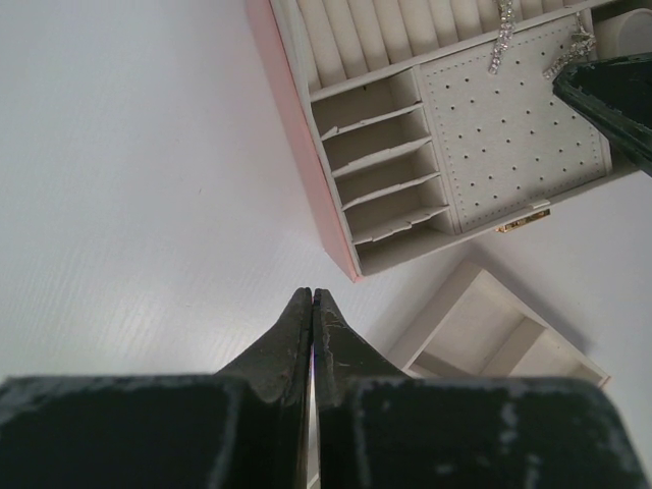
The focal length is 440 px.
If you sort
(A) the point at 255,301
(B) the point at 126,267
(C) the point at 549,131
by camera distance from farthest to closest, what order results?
1. (A) the point at 255,301
2. (B) the point at 126,267
3. (C) the point at 549,131

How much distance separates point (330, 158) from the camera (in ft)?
0.806

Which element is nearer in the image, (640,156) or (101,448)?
(101,448)

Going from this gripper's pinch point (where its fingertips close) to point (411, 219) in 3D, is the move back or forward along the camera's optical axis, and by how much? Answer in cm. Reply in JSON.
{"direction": "forward", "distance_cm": 10.3}

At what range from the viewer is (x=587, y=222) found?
1.215ft

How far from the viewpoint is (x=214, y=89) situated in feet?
0.934

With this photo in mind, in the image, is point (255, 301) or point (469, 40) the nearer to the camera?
point (469, 40)

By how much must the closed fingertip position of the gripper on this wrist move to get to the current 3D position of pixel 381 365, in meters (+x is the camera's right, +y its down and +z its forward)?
(0.015, 0.004, -0.067)

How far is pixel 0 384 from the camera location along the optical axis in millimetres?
293

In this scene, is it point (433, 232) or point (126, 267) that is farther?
point (126, 267)

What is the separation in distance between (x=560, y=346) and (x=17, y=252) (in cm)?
42.8

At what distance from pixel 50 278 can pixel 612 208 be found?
439 mm

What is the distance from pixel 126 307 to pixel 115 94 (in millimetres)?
142

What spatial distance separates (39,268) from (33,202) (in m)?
0.044

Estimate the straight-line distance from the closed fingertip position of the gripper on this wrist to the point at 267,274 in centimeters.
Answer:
17.4

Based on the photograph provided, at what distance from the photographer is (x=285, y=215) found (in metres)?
0.312

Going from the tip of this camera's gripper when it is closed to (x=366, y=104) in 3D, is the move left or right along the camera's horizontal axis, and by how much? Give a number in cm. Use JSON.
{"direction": "right", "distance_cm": 2.7}

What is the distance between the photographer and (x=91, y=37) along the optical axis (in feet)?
0.862

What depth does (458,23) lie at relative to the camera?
0.785 ft

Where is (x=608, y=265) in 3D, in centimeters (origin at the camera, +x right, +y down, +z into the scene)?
(24.7, 1.8, 38.5)

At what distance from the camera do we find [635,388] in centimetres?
42.3

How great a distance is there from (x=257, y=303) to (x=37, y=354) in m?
0.154

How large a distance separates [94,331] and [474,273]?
279 millimetres

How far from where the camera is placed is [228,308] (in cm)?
31.8

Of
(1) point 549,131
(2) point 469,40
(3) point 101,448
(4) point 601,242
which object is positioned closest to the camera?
(3) point 101,448

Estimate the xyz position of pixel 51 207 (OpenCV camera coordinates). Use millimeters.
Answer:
(-178, -24, 277)

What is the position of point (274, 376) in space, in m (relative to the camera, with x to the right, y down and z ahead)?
(-0.009, 0.023, 0.076)
